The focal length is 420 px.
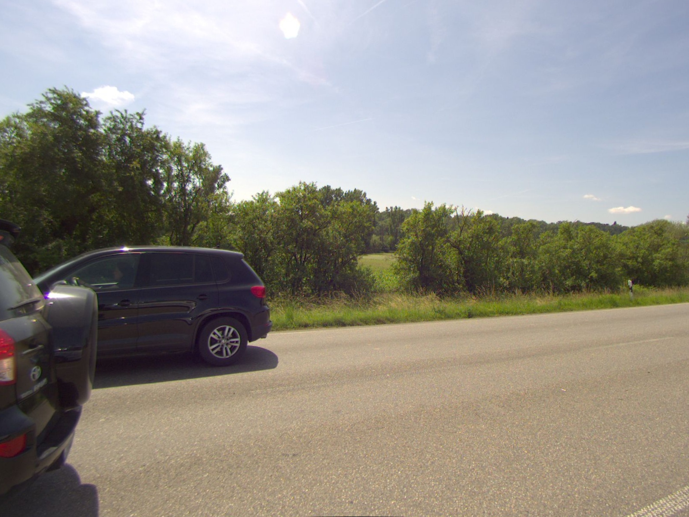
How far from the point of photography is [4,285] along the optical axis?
2.39m

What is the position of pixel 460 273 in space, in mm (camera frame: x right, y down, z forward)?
(6781, 869, 24633)

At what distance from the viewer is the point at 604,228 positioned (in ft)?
109

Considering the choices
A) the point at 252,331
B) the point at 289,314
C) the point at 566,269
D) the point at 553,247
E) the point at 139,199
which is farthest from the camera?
the point at 566,269

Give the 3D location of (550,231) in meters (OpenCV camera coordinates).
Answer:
(14.65, -1.87, 29.63)

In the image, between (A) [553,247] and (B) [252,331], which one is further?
(A) [553,247]

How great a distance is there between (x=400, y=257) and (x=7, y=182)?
56.3 ft

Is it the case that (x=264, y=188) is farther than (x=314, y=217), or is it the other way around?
(x=264, y=188)

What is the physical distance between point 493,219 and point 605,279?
10.5 metres

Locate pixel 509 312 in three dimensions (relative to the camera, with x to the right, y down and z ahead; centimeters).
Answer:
(501, 156, 1271)

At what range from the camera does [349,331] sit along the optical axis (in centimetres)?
881

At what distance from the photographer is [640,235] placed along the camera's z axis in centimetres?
3651

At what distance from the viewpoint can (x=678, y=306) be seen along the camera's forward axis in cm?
1501

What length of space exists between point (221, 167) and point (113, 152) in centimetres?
411

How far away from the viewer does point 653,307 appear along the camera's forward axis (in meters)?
14.6

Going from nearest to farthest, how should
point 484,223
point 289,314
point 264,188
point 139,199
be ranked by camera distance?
point 289,314 → point 139,199 → point 264,188 → point 484,223

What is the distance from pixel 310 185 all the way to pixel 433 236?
6.95 meters

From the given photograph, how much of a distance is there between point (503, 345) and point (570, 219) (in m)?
27.1

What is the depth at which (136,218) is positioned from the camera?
55.5 feet

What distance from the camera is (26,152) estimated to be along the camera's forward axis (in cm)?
1349

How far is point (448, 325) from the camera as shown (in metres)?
9.73

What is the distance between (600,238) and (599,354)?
80.6 feet
